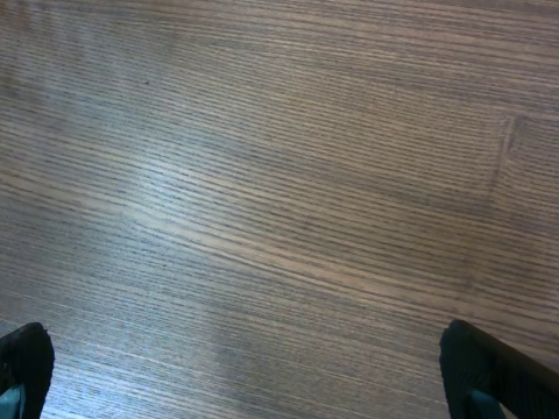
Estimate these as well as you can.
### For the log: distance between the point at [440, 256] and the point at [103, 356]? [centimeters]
16.6 cm.

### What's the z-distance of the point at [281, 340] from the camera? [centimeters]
17.5 cm.

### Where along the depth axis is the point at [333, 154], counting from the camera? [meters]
0.180 m.

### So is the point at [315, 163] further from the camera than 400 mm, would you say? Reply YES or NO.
NO.

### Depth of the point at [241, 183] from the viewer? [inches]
7.1 in.

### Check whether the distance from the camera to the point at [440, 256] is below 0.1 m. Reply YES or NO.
NO.

